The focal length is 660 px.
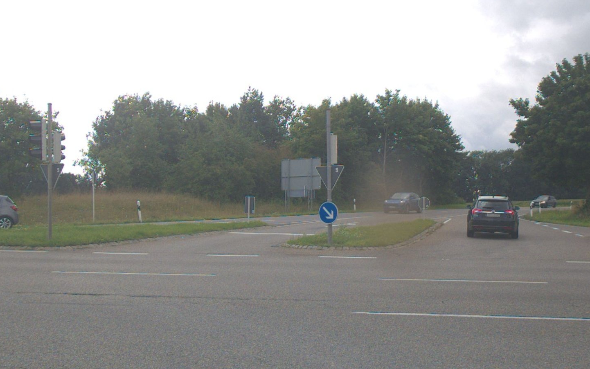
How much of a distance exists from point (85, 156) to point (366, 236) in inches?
1251

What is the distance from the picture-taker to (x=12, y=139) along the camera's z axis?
128 feet

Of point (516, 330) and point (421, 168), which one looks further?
point (421, 168)

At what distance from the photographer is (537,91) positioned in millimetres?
48104

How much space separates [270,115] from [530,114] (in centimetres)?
2800

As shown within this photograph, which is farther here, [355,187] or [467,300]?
[355,187]

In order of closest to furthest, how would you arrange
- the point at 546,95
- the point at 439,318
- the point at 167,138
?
the point at 439,318
the point at 546,95
the point at 167,138

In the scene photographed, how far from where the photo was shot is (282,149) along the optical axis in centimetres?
5688

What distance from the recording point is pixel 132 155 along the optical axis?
55460 millimetres

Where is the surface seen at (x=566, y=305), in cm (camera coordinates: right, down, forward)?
(371, 158, 888)

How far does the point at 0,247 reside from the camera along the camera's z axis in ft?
61.0

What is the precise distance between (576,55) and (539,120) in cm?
523

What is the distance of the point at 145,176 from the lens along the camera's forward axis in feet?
181

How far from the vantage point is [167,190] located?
2036 inches

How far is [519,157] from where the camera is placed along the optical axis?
49.3 m

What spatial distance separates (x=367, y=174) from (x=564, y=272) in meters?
51.9

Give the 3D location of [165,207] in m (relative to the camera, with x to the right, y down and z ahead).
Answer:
(-8.33, 1.43, 42.89)

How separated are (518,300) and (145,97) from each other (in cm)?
6026

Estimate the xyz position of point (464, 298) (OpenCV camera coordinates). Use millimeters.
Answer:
(2463, 1581, 9539)

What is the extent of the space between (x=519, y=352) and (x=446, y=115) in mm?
70684

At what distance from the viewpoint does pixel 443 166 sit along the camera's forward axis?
7791 centimetres

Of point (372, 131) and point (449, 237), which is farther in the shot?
point (372, 131)

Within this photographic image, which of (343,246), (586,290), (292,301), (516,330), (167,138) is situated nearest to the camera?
(516,330)
